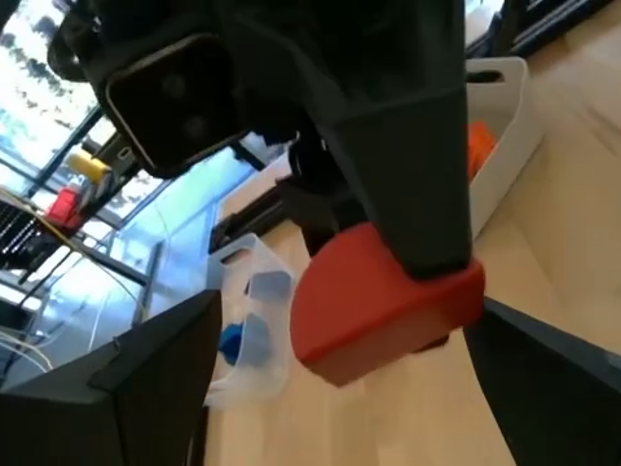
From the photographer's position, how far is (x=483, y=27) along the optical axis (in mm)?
555

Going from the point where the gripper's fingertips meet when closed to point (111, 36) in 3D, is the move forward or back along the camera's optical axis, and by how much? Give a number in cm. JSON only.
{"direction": "forward", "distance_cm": 4.0}

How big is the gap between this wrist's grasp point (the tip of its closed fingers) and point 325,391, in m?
0.376

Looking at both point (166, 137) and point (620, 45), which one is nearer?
point (166, 137)

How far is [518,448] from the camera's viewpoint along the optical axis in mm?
82

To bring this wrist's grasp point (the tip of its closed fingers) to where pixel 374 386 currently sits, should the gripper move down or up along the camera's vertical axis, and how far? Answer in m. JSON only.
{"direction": "down", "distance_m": 0.133}

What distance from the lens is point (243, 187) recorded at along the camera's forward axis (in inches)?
32.37

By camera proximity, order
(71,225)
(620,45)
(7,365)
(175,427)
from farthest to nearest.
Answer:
(7,365) → (71,225) → (620,45) → (175,427)

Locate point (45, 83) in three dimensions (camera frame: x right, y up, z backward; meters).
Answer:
(-2.084, 1.176, -3.226)

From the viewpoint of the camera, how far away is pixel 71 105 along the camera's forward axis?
3.367m

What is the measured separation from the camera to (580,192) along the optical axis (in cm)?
38.1

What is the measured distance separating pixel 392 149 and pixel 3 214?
8.075 feet

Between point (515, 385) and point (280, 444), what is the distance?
0.430m

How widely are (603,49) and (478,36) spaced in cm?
14.9

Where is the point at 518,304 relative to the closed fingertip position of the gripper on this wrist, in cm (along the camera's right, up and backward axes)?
(17.2, -4.2, -25.4)

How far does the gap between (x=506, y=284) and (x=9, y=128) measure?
416.5 centimetres

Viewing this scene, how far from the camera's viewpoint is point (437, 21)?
10.7 centimetres

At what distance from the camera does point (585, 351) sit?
0.071m

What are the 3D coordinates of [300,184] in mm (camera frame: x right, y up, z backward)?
(-4, 22, -188)

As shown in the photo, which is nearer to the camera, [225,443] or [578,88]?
[578,88]

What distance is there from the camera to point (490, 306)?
3.68 inches

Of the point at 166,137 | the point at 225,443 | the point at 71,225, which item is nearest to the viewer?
the point at 166,137

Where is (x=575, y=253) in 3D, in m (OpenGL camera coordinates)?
(0.224, -0.017, -0.356)

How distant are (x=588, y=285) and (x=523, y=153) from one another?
142mm

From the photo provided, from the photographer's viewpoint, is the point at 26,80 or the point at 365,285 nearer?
the point at 365,285

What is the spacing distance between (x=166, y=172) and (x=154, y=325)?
4.24 inches

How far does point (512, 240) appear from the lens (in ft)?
1.312
